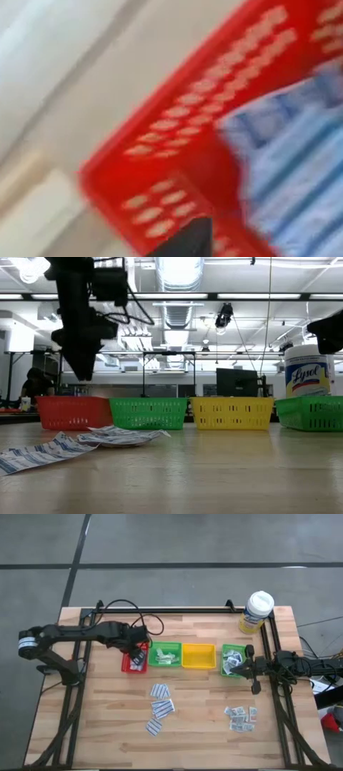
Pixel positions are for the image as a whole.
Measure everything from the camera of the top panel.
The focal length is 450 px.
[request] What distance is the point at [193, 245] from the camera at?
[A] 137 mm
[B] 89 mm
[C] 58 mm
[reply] B
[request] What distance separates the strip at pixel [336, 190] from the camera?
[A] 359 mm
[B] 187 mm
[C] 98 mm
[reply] B
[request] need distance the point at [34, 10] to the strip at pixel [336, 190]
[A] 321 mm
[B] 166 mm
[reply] B
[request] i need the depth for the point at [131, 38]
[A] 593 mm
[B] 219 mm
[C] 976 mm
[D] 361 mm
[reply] B
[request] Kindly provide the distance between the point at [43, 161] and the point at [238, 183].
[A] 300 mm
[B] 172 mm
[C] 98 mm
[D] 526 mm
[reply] C
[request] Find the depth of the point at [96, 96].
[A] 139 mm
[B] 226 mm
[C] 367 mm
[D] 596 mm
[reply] B
